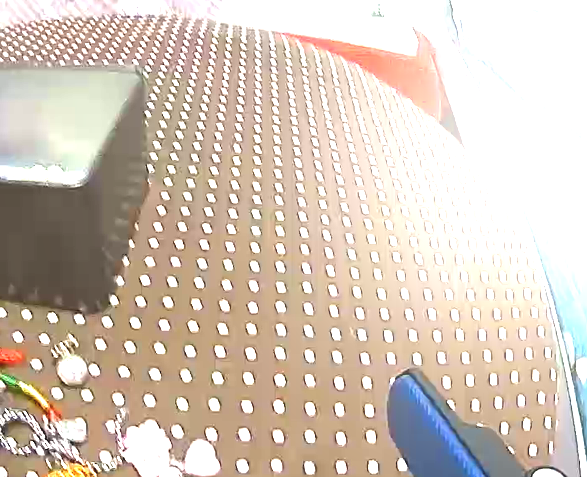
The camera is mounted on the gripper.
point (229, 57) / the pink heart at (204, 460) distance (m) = 0.322
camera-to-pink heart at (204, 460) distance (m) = 0.155
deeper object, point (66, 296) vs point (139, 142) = point (139, 142)
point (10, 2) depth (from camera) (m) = 0.941
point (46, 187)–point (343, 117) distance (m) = 0.235
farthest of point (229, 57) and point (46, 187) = point (229, 57)
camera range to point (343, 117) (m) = 0.348
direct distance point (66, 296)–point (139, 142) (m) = 0.080
